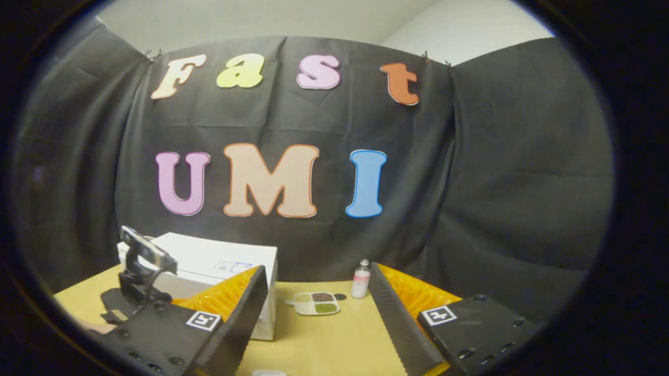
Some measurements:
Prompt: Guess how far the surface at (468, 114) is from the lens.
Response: 31.2 inches from the camera.

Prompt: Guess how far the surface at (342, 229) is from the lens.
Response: 33.6 inches from the camera.

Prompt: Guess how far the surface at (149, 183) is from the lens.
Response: 24.1 inches from the camera.

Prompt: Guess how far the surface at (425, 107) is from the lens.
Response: 35.4 inches from the camera.

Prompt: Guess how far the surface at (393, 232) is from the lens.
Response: 34.7 inches from the camera.

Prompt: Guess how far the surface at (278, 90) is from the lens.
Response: 31.0 inches from the camera.

